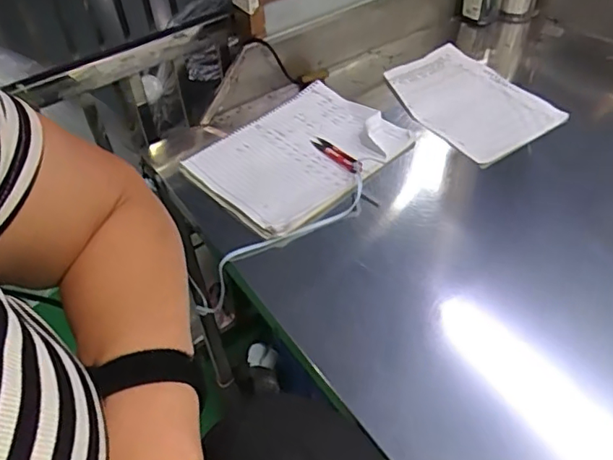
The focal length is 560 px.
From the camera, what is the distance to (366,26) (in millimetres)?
924

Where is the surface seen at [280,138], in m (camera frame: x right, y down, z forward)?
(-0.038, -0.137, 0.831)

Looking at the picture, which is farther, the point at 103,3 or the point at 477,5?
the point at 103,3

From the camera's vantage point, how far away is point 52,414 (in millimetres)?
207

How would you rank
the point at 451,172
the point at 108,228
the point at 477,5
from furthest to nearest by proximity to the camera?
the point at 477,5 → the point at 451,172 → the point at 108,228

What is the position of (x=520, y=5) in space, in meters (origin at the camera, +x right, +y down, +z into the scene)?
(0.398, -0.417, 1.032)

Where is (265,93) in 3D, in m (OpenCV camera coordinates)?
(-0.068, -0.226, 0.920)

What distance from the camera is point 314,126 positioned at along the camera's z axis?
0.841 metres

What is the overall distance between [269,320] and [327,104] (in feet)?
1.265

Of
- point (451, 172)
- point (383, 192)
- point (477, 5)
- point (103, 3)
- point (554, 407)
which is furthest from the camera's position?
point (554, 407)

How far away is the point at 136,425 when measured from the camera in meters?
0.269

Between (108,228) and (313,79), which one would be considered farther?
(313,79)

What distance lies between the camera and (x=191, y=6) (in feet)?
4.592

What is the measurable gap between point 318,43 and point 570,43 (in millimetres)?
466

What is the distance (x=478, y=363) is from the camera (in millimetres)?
1912

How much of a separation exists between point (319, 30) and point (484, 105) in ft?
0.924

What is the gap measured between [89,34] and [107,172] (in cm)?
134.0

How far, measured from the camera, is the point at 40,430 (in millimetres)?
200

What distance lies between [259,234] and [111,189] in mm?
369

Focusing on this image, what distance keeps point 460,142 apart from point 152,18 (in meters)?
1.098

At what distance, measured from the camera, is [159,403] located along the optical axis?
28.5 centimetres

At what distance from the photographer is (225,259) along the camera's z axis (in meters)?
0.695

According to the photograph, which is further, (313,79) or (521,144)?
(313,79)
